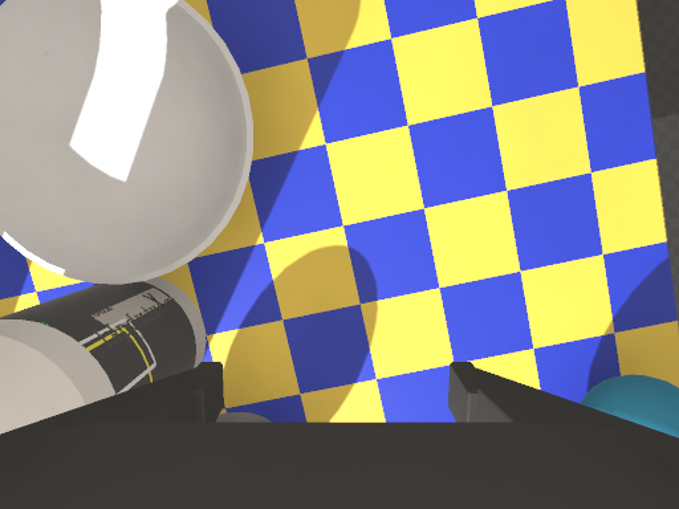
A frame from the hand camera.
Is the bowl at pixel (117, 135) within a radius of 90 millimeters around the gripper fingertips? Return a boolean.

False

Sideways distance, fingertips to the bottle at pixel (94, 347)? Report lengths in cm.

Left: 8.3 centimeters

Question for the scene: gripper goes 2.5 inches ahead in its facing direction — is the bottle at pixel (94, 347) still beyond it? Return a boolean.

False

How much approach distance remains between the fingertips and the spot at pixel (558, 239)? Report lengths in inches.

About 4.2 inches

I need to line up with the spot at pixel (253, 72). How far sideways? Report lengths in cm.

Left: 4.1 centimeters

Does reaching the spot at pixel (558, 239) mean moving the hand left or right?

Right

